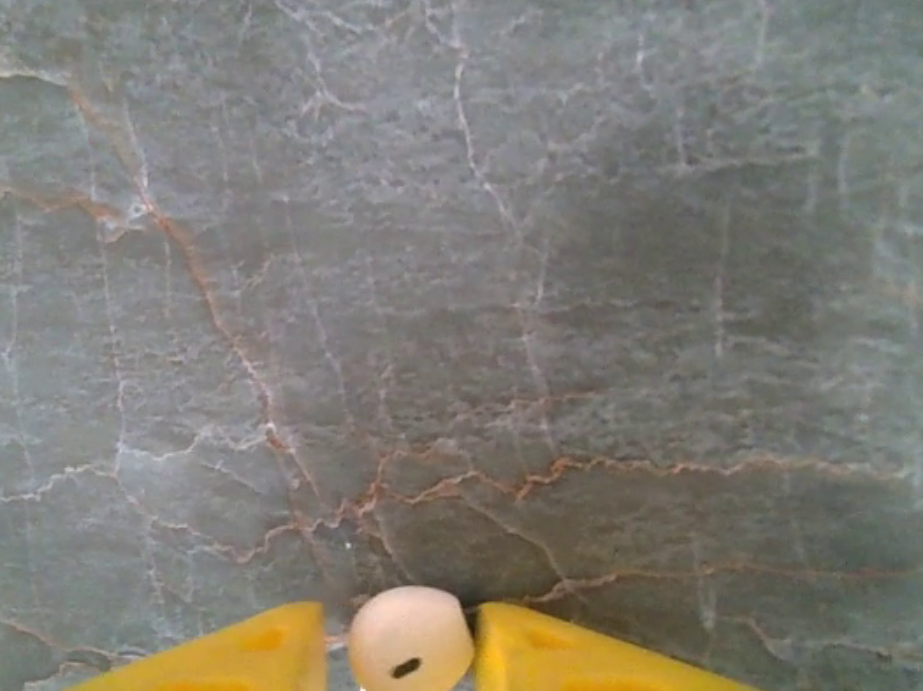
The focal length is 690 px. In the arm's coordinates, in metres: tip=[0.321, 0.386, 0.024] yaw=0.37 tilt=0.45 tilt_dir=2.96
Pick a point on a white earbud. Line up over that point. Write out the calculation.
White earbud: pixel (410, 653)
Going straight down, the gripper lands at: (407, 636)
Error right in the image: about 0.003 m
Error up in the image: about 0.002 m
Image right, in the arm's axes = (cos(yaw), sin(yaw)) = (cos(0.37), sin(0.37)) = (0.932, 0.362)
Image up, in the arm's axes = (-sin(yaw), cos(yaw)) = (-0.362, 0.932)
Move = error right * image right + error up * image up = 0.003 * (0.932, 0.362) + 0.002 * (-0.362, 0.932) = (0.002, 0.003) m
New position = tip + move = (0.321, 0.386) + (0.002, 0.003) = (0.323, 0.389) m
Distance to move = sqrt(0.002^2 + 0.003^2) = 0.004 m
Already lined up (within 0.02 m)? 0.004 < 0.02, so yes
